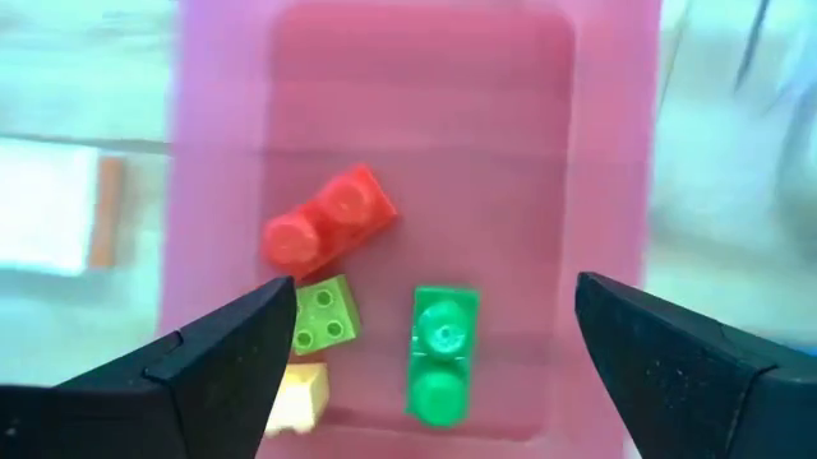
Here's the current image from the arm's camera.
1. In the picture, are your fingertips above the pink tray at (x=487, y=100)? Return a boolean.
False.
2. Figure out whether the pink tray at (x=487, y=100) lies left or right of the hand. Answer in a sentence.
For the pink tray at (x=487, y=100), it's right.
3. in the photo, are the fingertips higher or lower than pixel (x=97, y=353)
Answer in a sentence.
The fingertips are higher in the photo.
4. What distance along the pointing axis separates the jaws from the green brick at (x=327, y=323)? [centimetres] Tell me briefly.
Something like 8.2cm.
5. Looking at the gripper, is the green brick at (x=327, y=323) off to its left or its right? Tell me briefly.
From what I can see, left.
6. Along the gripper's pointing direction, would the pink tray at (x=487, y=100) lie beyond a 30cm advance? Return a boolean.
False
